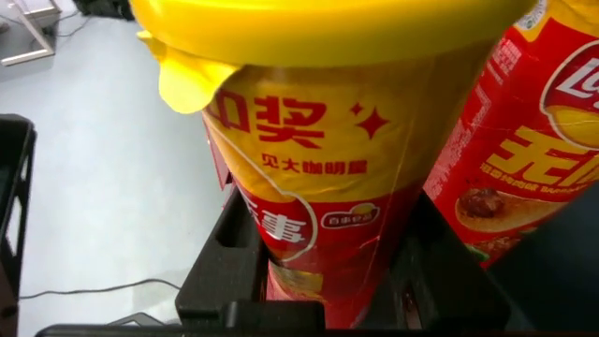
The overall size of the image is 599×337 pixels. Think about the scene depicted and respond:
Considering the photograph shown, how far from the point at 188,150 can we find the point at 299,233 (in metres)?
1.592

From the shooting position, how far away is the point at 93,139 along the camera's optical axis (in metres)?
1.663

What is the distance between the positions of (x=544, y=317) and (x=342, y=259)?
19.7 cm

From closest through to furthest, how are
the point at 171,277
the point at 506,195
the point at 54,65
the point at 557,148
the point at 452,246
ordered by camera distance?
the point at 452,246 < the point at 557,148 < the point at 506,195 < the point at 171,277 < the point at 54,65

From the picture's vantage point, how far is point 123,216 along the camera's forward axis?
1368 mm

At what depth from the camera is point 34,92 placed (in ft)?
6.437

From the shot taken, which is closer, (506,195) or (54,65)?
(506,195)

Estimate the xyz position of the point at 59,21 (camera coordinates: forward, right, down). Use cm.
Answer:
(244.0, -190.8, -118.4)

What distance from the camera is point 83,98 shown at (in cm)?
187.4

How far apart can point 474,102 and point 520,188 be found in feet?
0.140

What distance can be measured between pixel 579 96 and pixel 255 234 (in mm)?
110

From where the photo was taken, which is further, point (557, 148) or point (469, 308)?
point (557, 148)

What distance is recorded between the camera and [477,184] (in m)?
0.147

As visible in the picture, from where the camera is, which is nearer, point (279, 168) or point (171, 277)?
point (279, 168)

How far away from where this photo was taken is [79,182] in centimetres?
150.6

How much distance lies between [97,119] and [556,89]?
2.080 meters

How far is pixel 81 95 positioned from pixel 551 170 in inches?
91.41

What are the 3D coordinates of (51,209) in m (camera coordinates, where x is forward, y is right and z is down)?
(1.428, -1.151, 0.187)

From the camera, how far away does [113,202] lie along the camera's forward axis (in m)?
1.415

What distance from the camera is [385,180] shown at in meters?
0.060

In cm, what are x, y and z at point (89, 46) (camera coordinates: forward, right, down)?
(221.5, -151.6, -89.2)

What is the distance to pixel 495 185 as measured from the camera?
0.459ft

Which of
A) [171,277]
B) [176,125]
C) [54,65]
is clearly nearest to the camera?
[171,277]
